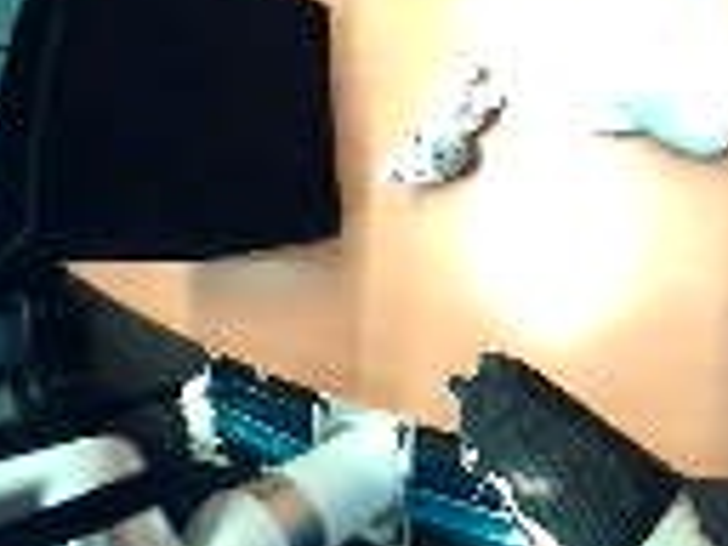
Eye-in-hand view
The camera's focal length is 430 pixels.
how about the spot at [184, 127], is it farther than 70 centimeters from the camera
Write 1 for yes and 0 for no.
0

Tell me the distance between the spot at [600, 207] and the spot at [469, 224]. (in centimeters) Tell me briefly.
roughly 11.3 centimeters

Quick one: depth of the spot at [469, 224] (centimeters)? Tell me briefly.
36.0 centimeters from the camera.

